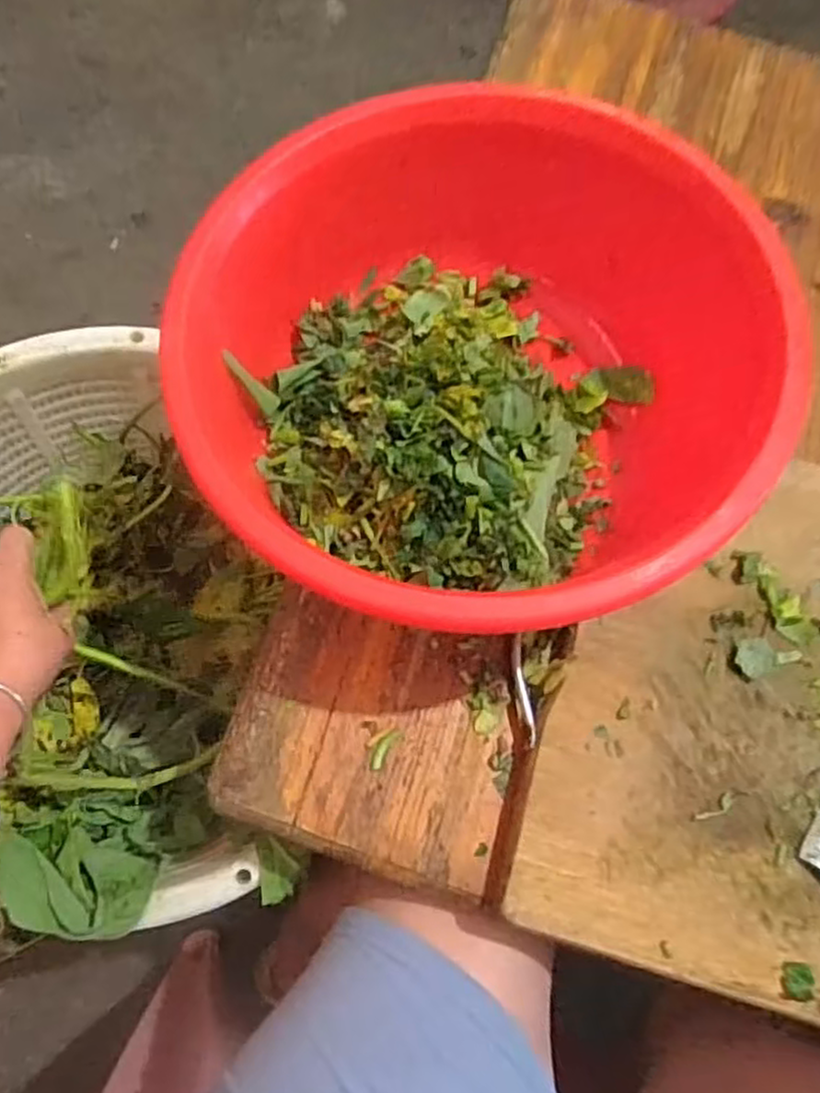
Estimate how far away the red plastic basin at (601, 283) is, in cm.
40.7
